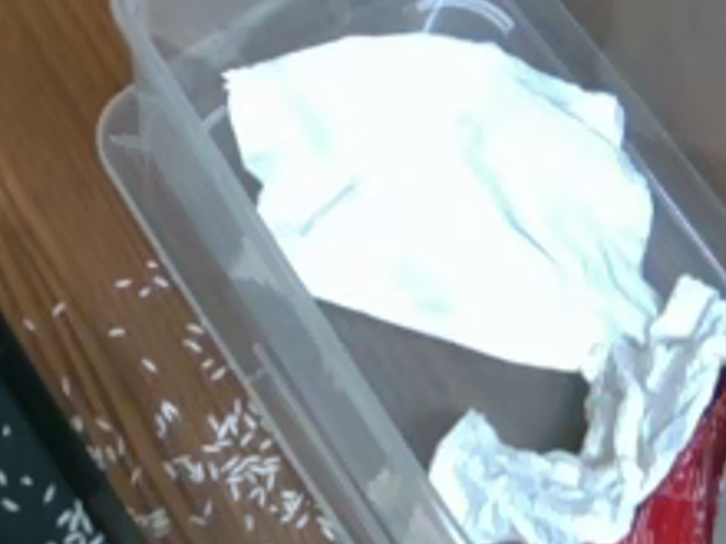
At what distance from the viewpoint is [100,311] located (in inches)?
15.28

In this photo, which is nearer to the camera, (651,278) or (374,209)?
(374,209)

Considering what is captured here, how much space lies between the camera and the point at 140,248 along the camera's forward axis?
40.0 cm

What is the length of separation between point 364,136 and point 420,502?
15.9cm

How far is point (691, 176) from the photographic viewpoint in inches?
17.96

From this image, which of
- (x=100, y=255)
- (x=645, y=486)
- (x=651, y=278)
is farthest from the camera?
(x=651, y=278)

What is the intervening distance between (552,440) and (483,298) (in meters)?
0.059

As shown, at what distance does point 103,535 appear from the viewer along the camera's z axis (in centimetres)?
35.8

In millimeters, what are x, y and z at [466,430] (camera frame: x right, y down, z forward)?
(32, 53, 364)

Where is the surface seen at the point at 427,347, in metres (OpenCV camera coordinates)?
(0.022, 0.029, 0.411)

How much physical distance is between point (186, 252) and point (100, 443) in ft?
0.262

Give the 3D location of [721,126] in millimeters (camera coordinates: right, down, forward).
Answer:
(129, -52, 438)

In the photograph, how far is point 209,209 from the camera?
35.3cm

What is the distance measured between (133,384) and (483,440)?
0.406 feet

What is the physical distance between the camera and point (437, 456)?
35.9 centimetres

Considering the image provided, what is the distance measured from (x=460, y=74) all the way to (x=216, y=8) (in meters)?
0.104

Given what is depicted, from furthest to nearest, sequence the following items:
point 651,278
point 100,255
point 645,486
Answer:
point 651,278, point 100,255, point 645,486

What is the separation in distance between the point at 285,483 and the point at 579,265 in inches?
5.20

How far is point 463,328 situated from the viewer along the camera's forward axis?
0.398m

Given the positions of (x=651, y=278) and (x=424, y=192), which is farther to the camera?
(x=651, y=278)

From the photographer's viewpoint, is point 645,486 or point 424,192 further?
point 424,192

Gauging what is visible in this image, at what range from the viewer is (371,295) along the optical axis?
1.291ft

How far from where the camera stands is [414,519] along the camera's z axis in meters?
0.331
